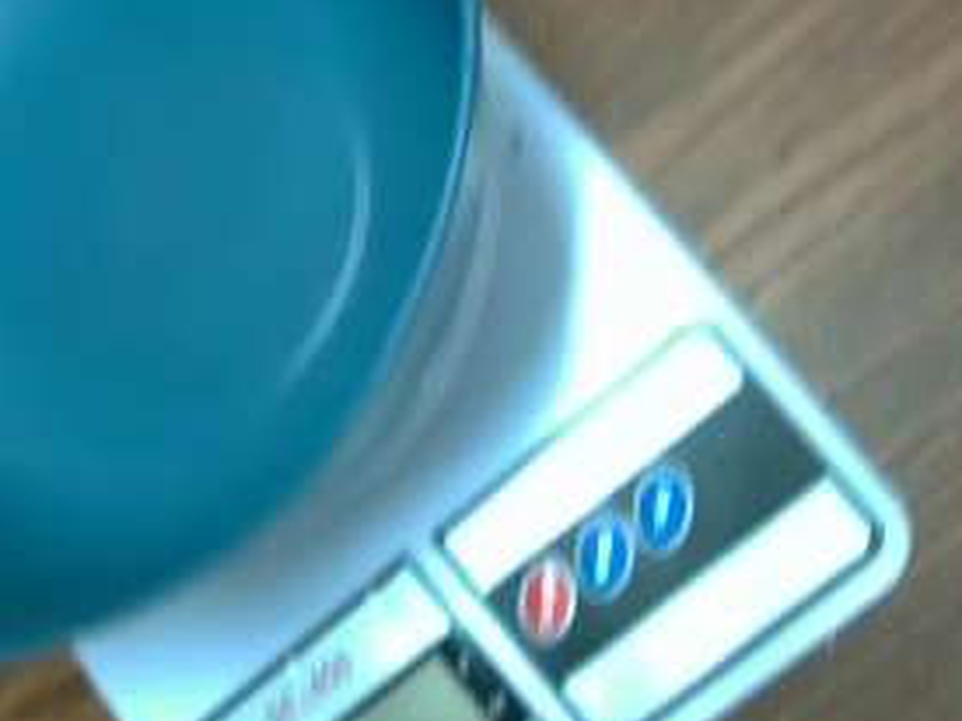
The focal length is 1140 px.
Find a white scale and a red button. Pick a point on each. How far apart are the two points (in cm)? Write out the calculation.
White scale: pixel (596, 526), depth ≈ 22.0 cm
Red button: pixel (550, 579), depth ≈ 22.2 cm
Offset in the image plane ≈ 1.3 cm
Depth offset = 22.2 - 22.0 = 0.2 cm
Distance = sqrt(offset in the image plane^2 + depth offset^2) = sqrt(1.3^2 + 0.2^2) = 1.3 cm
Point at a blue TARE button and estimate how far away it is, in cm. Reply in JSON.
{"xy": [666, 488], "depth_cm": 21.7}
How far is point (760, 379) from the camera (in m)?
0.212
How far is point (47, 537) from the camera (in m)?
0.211
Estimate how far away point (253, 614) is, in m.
0.235
